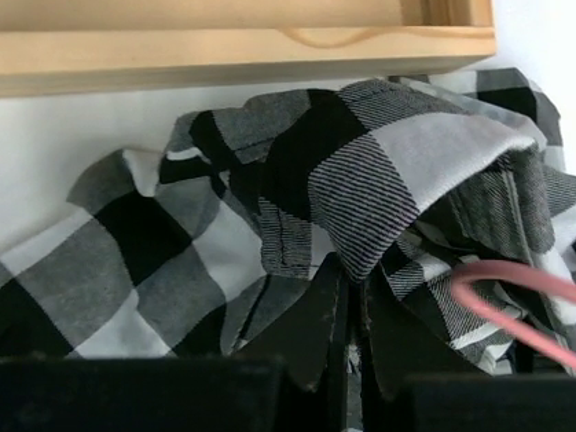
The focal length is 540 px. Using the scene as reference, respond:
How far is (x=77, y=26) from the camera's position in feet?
0.878

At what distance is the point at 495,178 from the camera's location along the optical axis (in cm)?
14.1

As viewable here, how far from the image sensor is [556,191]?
202 millimetres

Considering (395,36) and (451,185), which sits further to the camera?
(395,36)

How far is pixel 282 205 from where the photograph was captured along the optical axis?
15.1 cm

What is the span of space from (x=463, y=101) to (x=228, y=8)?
5.72 inches

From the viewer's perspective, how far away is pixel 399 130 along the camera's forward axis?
5.21 inches

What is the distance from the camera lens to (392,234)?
4.59 inches

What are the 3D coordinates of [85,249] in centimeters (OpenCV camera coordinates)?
(-8.9, 1.5, 24.9)

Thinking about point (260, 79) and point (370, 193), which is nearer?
point (370, 193)

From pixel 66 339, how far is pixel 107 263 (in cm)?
3.7

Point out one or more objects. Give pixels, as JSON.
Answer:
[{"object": "hanger", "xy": [567, 290]}]

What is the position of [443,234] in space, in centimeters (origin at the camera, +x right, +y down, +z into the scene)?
(4.6, 0.6, 15.6)

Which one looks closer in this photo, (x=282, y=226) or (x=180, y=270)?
(x=282, y=226)

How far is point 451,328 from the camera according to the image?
0.502 ft

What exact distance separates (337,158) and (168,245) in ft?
0.526

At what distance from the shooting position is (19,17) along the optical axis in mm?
260

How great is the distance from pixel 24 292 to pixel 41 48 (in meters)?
0.099
